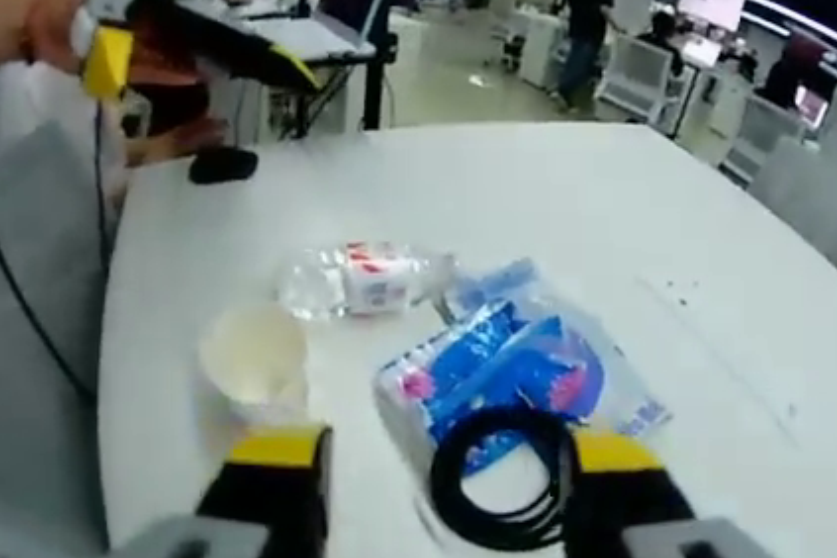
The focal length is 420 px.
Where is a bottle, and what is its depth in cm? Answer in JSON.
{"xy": [359, 278], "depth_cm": 32.7}
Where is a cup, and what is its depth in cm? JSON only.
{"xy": [254, 351], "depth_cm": 23.7}
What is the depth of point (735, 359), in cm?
37.4
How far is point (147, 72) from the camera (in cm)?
22.9
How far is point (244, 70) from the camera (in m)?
0.24
